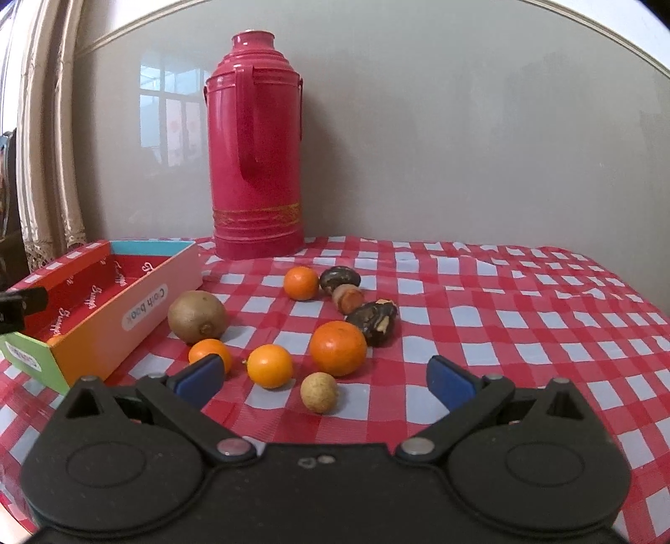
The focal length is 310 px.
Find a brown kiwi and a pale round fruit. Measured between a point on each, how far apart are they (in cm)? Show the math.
Brown kiwi: at (196, 316), depth ≈ 25.5 cm
Pale round fruit: at (319, 386), depth ≈ 19.3 cm
Difference in the image plane ≈ 11.5 cm
Depth difference = 25.5 − 19.3 = 6.2 cm
Distance = √(difference in the image plane² + depth difference²) = √(11.5² + 6.2²) = 13.1 cm
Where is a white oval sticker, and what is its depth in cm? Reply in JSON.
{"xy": [145, 306], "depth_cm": 27.1}
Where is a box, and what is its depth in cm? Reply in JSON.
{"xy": [73, 329], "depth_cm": 17.7}
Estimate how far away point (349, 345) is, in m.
0.222
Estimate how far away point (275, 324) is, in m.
0.305
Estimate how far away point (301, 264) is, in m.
0.433
